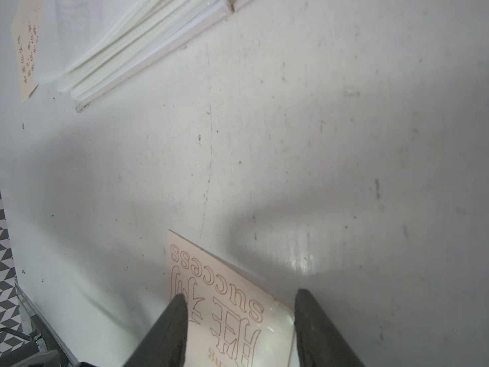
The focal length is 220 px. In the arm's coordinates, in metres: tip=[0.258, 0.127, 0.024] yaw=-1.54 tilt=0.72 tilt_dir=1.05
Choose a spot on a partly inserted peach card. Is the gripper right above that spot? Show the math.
Partly inserted peach card: at (240, 324)
Spot straight below the gripper: (251, 280)
Error right in the picture ≈ -0.006 m
Error up in the picture ≈ -0.025 m
Picture right, in the arm's axes = (cos(yaw), sin(yaw)) = (cos(-1.54), sin(-1.54)) = (0.031, -1.000)
Picture up, in the arm's axes = (-sin(yaw), cos(yaw)) = (1.000, 0.031)
Move = error right * picture right + error up * picture up = -0.006 * (0.031, -1.000) + (-0.025) * (1.000, 0.031) = (-0.025, 0.005) m
Goal = tip + move = (0.258, 0.127) + (-0.025, 0.005) = (0.233, 0.132) m
Length of the move = sqrt((-0.025)^2 + 0.005^2) = 0.025 m
Lined up (within 0.02 m)? 0.025 >= 0.02, so no
